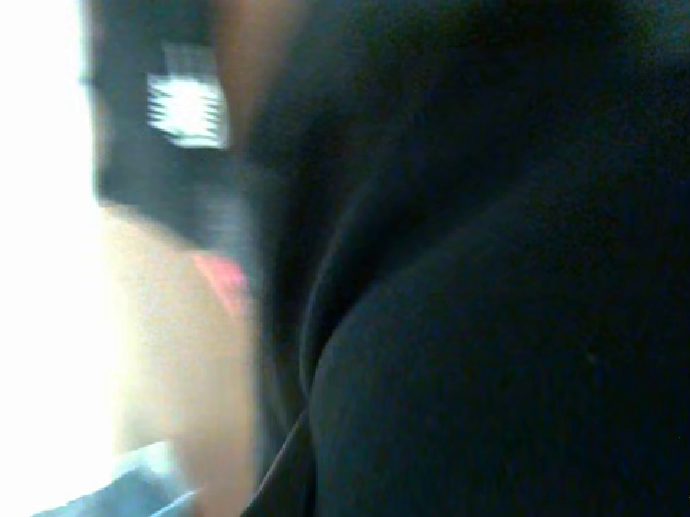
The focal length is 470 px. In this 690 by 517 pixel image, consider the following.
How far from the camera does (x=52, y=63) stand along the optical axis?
429 mm

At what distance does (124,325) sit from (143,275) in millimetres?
116

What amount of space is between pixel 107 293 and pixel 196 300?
25.4 cm

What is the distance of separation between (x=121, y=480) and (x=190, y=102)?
1.213ft

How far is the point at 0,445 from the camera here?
636 mm

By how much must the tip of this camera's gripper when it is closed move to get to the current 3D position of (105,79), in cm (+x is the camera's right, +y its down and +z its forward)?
(-14.8, -14.6, 19.2)

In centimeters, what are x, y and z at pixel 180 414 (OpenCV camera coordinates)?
(-15.0, 14.2, 42.2)

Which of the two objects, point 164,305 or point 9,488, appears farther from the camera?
point 9,488

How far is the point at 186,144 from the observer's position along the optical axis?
10.23 inches

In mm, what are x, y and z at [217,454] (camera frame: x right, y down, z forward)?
(-103, 158, 374)

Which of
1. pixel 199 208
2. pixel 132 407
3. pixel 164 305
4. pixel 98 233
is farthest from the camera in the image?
pixel 132 407

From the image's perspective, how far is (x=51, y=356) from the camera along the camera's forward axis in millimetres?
609

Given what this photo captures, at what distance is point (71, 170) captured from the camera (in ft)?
1.619

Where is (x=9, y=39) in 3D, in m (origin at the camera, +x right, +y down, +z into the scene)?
(-0.293, -0.192, 0.398)

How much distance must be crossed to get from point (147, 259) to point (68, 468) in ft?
1.805

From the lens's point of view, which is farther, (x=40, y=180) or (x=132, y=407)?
(x=132, y=407)

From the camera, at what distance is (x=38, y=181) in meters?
0.478

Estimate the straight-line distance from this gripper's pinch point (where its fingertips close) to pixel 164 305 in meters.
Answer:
0.333

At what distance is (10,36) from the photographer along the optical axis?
0.397 metres

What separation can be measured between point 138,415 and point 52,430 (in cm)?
25.4

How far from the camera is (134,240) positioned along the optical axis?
421 millimetres

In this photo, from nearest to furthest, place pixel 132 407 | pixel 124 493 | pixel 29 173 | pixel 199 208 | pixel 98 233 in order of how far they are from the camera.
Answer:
pixel 199 208 < pixel 124 493 < pixel 29 173 < pixel 98 233 < pixel 132 407

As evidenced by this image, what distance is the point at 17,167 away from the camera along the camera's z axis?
0.458 metres

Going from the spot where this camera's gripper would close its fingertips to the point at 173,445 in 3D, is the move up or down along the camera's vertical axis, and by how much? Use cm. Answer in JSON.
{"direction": "down", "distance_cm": 15.3}

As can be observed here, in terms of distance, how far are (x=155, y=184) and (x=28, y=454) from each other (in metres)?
0.623

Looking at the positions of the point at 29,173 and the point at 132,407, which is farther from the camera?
the point at 132,407
